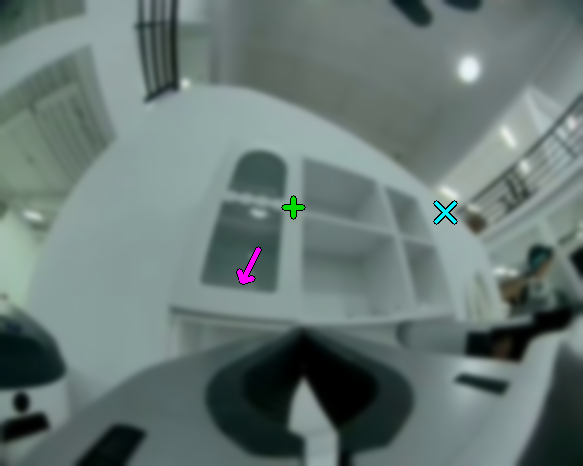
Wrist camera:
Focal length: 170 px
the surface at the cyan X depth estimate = 1411 mm
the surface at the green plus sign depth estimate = 506 mm
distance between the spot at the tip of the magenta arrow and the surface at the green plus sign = 259 mm
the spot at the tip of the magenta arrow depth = 378 mm
